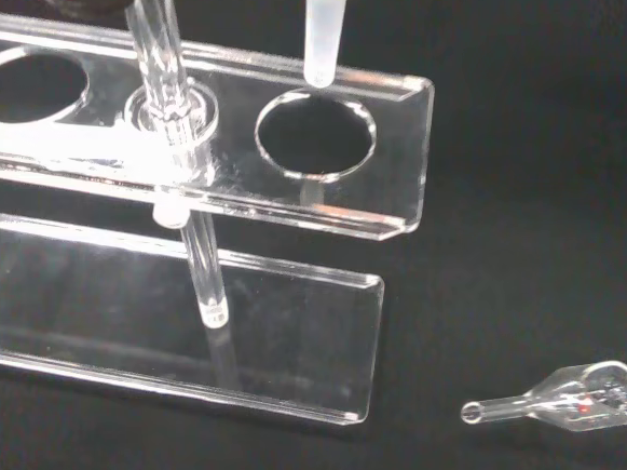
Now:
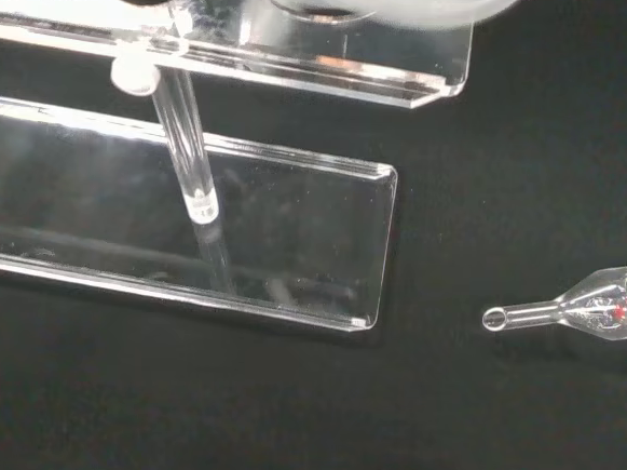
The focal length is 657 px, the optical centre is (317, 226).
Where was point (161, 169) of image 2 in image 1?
[179, 280]
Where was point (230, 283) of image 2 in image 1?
[237, 382]
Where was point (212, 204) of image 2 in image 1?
[222, 311]
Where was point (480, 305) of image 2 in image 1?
[460, 399]
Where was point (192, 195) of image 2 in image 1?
[206, 303]
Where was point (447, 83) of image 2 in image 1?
[404, 223]
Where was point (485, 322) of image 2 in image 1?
[463, 415]
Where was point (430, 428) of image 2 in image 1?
out of view
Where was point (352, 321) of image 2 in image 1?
[345, 415]
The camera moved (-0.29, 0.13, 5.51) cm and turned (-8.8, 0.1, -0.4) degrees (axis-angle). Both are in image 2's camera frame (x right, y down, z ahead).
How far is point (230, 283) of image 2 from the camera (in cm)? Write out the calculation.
In image 1: (237, 382)
Lens distortion: small
Without the rotation = (237, 382) rotated by (8.8, -0.1, 0.4) degrees = (237, 278)
Shift in x = 237 - 230 = 7 px, too small to triangulate
Estimated depth ≈ 33.8 cm
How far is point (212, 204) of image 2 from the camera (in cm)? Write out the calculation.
In image 1: (222, 311)
Lens distortion: small
Without the rotation = (222, 311) rotated by (8.8, -0.1, 0.4) degrees = (221, 209)
Shift in x = 221 - 212 = 9 px, too small to triangulate
Estimated depth ≈ 33.8 cm
